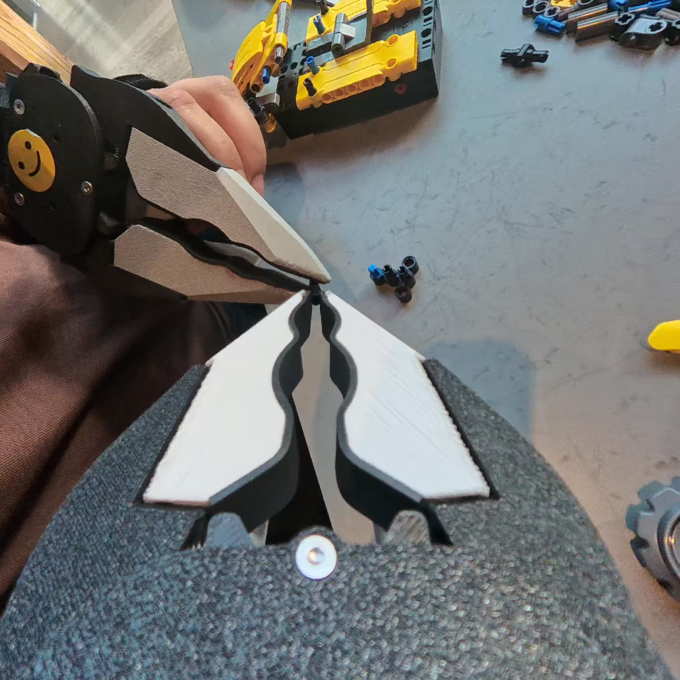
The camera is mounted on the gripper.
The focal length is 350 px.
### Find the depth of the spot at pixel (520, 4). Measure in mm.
206 mm

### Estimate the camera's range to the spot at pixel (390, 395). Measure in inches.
3.4 in

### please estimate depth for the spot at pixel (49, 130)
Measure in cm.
14.2 cm

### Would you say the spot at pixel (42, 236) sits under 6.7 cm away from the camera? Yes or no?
No

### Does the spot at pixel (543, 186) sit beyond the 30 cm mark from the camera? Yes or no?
No

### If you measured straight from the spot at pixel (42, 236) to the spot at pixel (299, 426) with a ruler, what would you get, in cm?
16.2 cm

